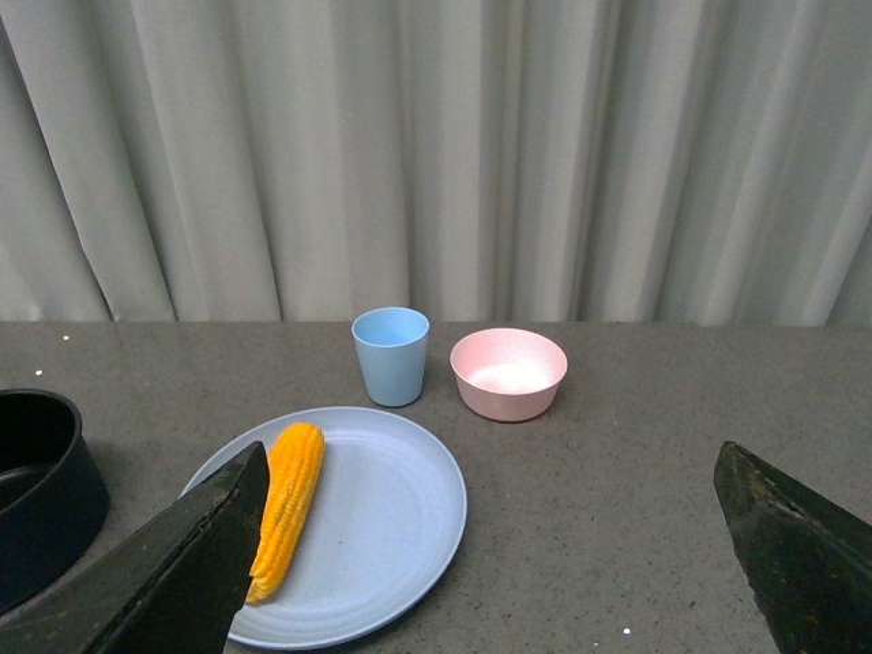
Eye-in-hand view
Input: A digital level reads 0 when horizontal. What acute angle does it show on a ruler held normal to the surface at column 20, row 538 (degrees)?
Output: 6
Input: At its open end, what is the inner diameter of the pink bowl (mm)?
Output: 116
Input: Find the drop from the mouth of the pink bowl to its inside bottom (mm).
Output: 42
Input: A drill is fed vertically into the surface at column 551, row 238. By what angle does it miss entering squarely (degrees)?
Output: 89
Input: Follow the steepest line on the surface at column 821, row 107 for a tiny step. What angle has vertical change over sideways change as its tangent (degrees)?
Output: 87
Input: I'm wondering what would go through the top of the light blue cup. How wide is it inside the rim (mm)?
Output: 72
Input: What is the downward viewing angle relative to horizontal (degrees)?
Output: 30
